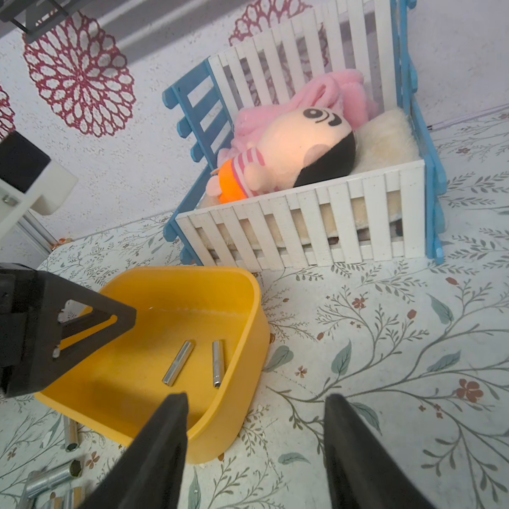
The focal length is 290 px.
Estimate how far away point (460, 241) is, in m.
0.295
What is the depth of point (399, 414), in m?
0.212
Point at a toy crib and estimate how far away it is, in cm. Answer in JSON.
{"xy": [230, 236], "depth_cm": 35.5}
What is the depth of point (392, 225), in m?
0.292
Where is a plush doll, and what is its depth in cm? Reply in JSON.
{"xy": [303, 151], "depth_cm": 30.3}
